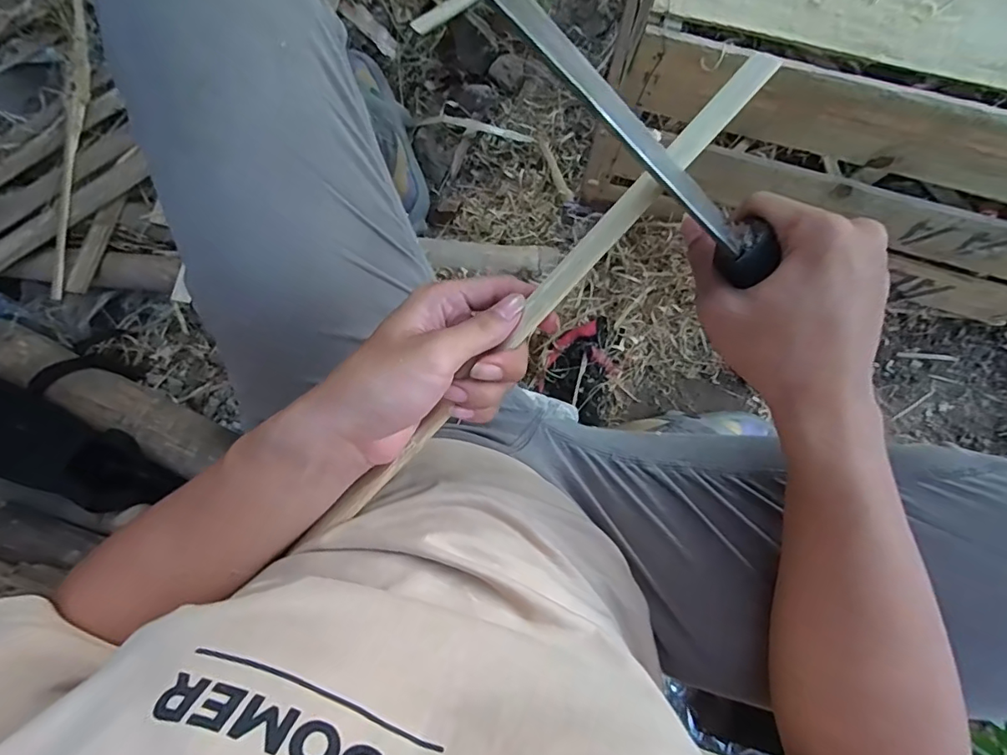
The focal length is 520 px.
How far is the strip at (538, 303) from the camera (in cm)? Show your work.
Edge pixels: (768, 54), (318, 536)
Physical size ~ 35.7 cm
Size in the image = sqrt((768 - 318)**2 + (536 - 54)**2) = 659 px
Depth = focal length * physical size / size in the image = 520 * 35.7 / 659 = 28.2 cm
